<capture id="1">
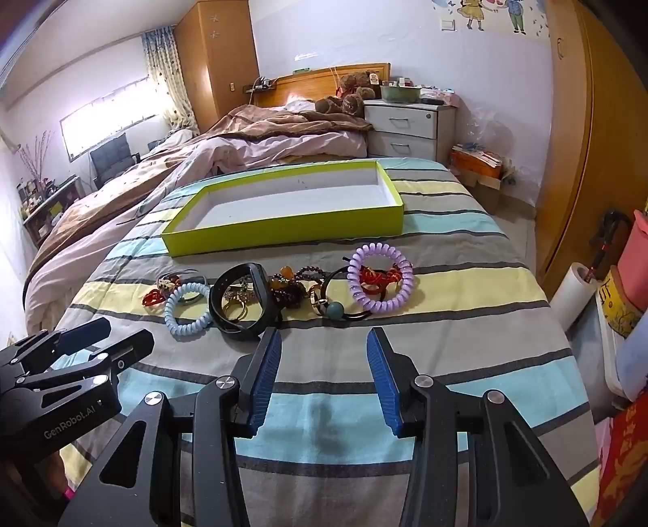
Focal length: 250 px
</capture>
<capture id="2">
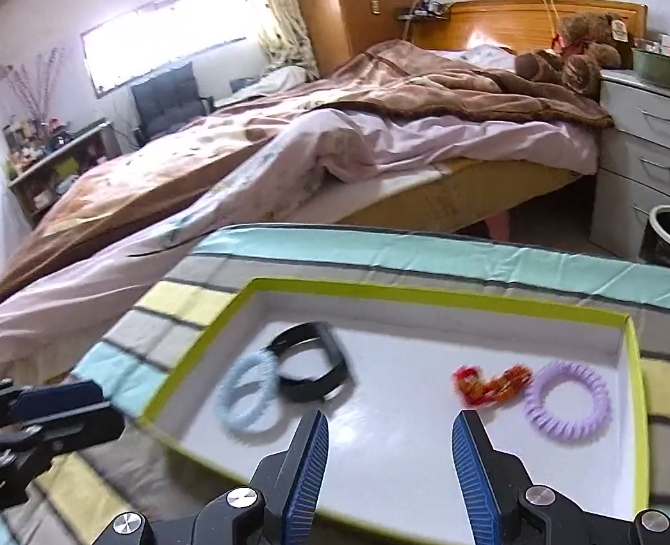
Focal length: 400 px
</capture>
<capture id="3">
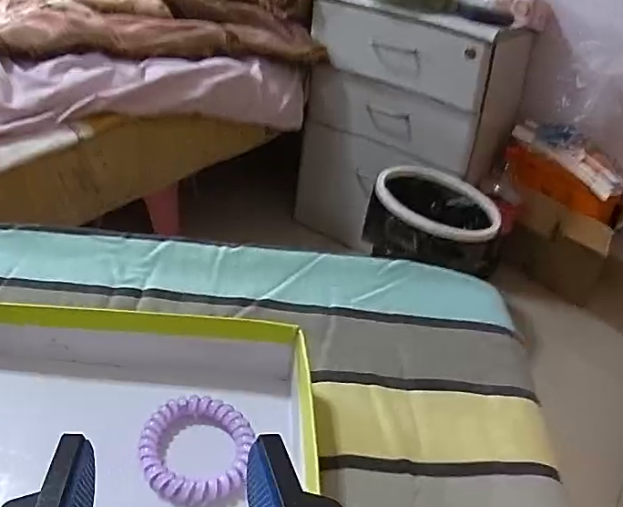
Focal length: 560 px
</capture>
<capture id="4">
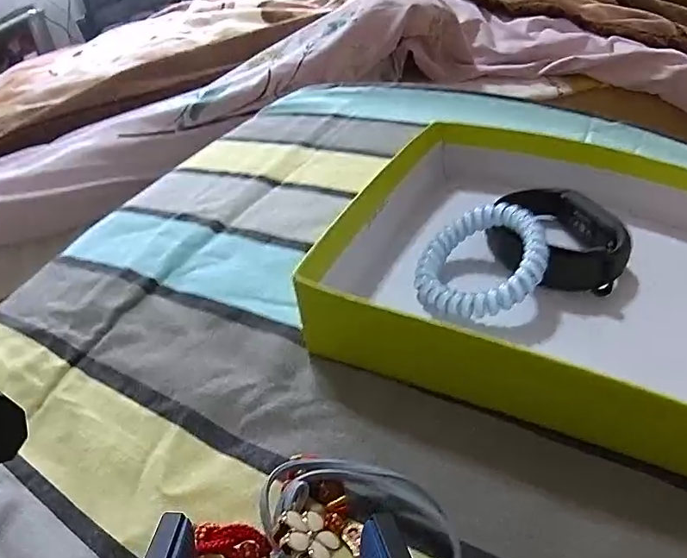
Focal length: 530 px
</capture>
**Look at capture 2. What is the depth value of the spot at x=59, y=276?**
roughly 0.634 meters

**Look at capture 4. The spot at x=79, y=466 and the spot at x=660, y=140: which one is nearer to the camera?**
the spot at x=79, y=466

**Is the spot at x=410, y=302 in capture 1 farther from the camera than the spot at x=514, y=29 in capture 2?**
no

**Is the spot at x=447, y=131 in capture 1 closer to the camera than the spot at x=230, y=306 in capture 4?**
no

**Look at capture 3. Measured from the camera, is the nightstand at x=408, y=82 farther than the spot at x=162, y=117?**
yes

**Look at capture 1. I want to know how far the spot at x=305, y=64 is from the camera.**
roughly 1.582 meters

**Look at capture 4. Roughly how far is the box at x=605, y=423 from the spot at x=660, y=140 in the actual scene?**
roughly 0.253 meters

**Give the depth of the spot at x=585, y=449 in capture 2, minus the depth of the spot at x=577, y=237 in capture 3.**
-1.033 meters

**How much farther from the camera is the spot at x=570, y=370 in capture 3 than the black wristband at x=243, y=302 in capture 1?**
0.904 meters

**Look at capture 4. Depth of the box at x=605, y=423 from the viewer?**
roughly 0.137 meters

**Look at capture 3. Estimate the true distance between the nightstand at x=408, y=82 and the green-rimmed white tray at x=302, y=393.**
roughly 0.956 meters

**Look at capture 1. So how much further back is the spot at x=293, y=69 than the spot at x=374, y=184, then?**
roughly 1.334 meters

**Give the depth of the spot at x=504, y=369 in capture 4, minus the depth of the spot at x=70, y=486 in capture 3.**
0.058 meters

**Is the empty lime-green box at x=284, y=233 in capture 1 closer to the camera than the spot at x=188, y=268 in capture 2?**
yes

